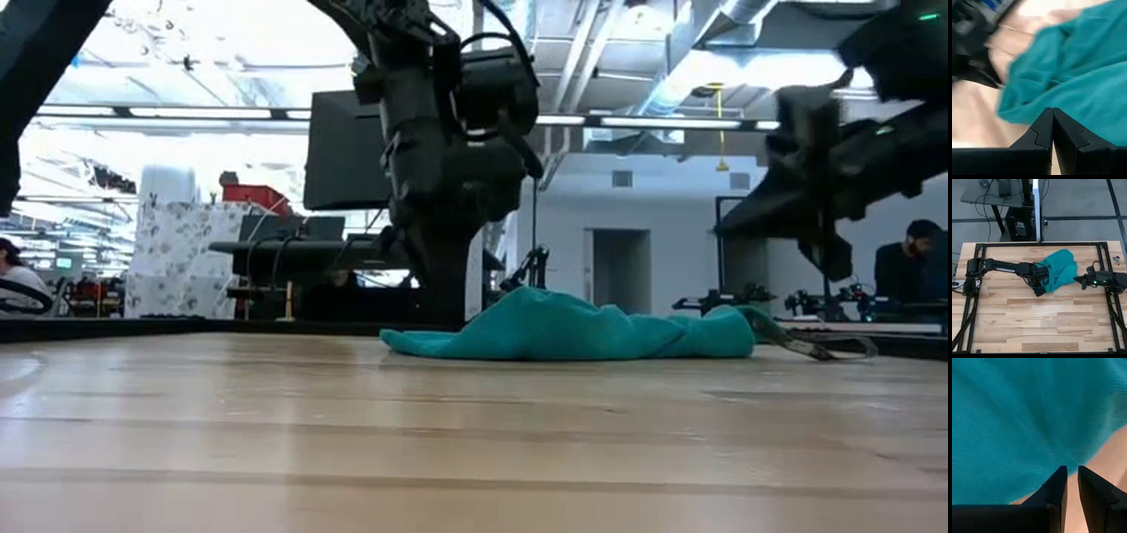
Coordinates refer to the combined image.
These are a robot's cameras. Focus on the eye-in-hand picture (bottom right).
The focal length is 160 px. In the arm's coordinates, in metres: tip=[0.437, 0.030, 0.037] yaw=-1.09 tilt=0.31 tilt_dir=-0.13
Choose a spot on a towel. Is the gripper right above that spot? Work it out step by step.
Towel: pixel (1014, 416)
Spot straight below the gripper: (1063, 463)
Offset right in the picture: about -0.043 m
Offset up in the picture: about 0.044 m
Picture right, in the arm's axes = (cos(yaw), sin(yaw)) = (cos(-1.09), sin(-1.09)) = (0.462, -0.887)
Picture up, in the arm's axes = (-sin(yaw), cos(yaw)) = (0.887, 0.462)
Move = offset right * picture right + offset up * picture up = -0.043 * (0.462, -0.887) + 0.044 * (0.887, 0.462) = (0.019, 0.058) m
Goal = tip + move = (0.437, 0.030) + (0.019, 0.058) = (0.456, 0.088) m
Length of the move = sqrt(0.019^2 + 0.058^2) = 0.061 m
Lined up (within 0.02 m)? 0.061 >= 0.02, so no
